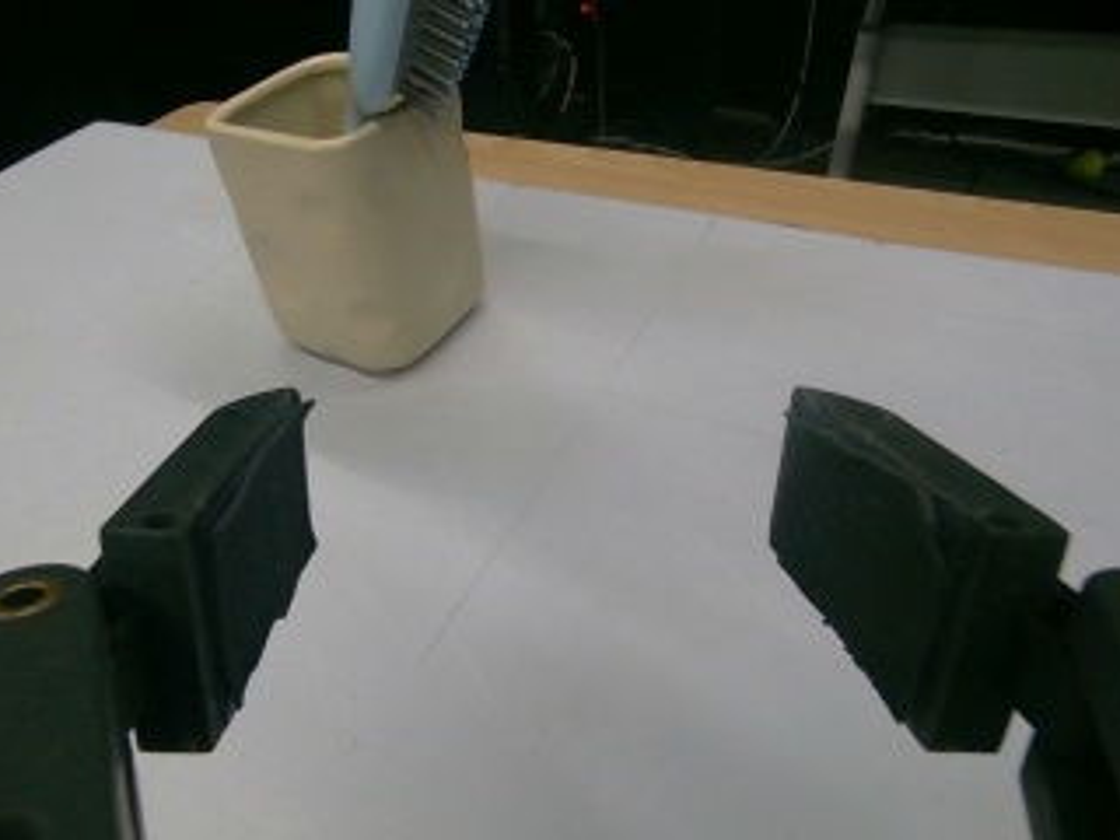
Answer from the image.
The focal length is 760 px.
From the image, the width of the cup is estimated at 9.6 cm.
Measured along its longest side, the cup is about 13.6 cm.
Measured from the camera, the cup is 27.4 cm away.
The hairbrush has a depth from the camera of 23.9 cm.
